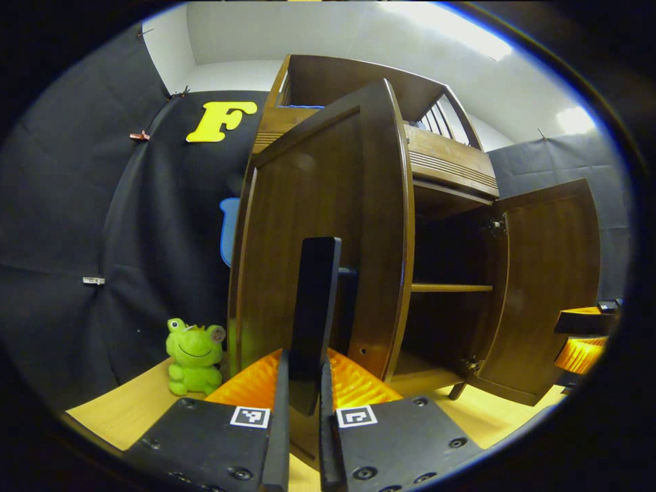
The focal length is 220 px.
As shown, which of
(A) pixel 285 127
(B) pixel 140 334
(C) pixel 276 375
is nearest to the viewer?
(C) pixel 276 375

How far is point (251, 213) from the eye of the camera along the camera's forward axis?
33.8cm

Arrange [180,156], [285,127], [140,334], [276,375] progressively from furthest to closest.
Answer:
1. [180,156]
2. [140,334]
3. [285,127]
4. [276,375]

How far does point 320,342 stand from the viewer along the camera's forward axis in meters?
0.109

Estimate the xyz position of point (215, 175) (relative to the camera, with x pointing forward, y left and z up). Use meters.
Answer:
(0.760, 0.446, 0.331)

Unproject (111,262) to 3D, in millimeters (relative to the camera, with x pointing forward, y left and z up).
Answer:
(536, 834, -72)

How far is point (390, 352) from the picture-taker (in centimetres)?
11.2

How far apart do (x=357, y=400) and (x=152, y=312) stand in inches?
35.78

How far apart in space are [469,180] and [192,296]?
0.968 meters

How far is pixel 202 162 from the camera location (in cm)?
74.4

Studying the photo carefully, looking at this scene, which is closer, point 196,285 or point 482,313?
point 482,313

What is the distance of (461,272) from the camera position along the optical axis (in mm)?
551

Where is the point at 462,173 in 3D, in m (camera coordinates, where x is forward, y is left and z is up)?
(0.413, -0.316, 0.188)

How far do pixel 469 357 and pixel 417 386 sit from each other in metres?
0.165

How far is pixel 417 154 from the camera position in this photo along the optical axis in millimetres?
404

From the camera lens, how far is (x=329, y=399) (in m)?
0.072

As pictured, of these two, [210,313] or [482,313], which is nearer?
[482,313]

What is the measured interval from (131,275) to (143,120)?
0.819m

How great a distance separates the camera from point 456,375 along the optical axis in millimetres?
433

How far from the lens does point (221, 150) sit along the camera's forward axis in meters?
0.776

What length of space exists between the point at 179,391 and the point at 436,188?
76.5 cm

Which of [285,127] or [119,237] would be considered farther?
[119,237]

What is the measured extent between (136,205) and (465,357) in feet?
4.207
